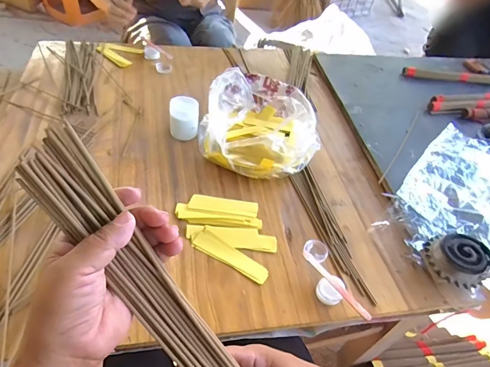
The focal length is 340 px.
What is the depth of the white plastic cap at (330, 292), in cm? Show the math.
Edges: (315, 288), (345, 288)
True size: about 4.3 cm
Size in the image = 345 - 315 = 30 px
Depth = focal length * true size / size in the image = 340 * 4.3 / 30 = 48.7 cm
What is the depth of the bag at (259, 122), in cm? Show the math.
Edges: (198, 138), (320, 139)
True size: about 23.9 cm
Size in the image = sqrt((320 - 198)^2 + (139 - 138)^2) = 122 px
Depth = focal length * true size / size in the image = 340 * 23.9 / 122 = 66.6 cm
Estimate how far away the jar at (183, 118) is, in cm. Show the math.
Edges: (183, 95), (183, 141)
True size: about 8.9 cm
Size in the image = 141 - 95 = 46 px
Depth = focal length * true size / size in the image = 340 * 8.9 / 46 = 65.8 cm
